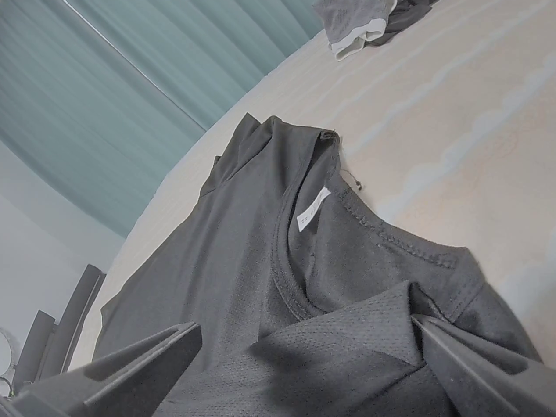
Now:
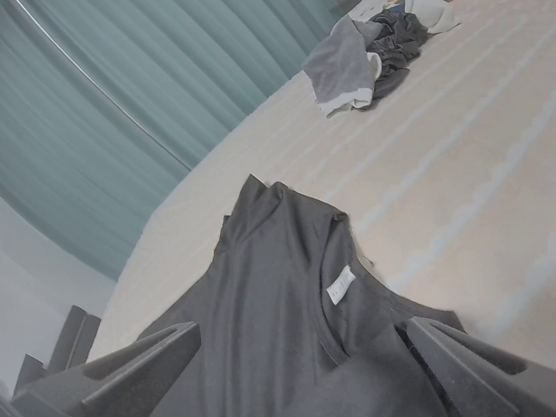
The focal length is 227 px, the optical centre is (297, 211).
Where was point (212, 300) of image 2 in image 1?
[188, 241]
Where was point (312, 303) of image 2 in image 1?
[276, 234]
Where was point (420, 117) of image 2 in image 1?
[438, 40]
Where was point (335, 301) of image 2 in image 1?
[302, 228]
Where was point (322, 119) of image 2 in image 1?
[332, 61]
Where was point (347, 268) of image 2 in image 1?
[324, 188]
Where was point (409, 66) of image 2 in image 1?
[431, 5]
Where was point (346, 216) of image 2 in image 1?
[336, 137]
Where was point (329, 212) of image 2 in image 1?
[316, 134]
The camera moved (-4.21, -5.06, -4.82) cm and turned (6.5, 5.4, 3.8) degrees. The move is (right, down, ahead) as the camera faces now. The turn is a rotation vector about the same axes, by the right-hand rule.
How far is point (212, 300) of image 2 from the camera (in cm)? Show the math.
In image 1: (188, 241)
Lens distortion: too large to triangulate
Depth by eye ≈ 31.4 cm
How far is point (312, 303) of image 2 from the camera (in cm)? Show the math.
In image 1: (276, 234)
Lens distortion: small
Without the rotation = (276, 234) rotated by (-6.5, -5.4, -3.8) degrees = (256, 263)
Shift in x = 256 − 312 = -56 px
Pixels from centre = 256 − 297 = -41 px
Depth = (focal length × move right − pixels from centre × move ahead) / shift = (227 × (-4.21) − (-41) × (-4.82)) / (-56) = (-955.67 − 197.62) / (-56) = -1153.29 / (-56) = 20.6 cm
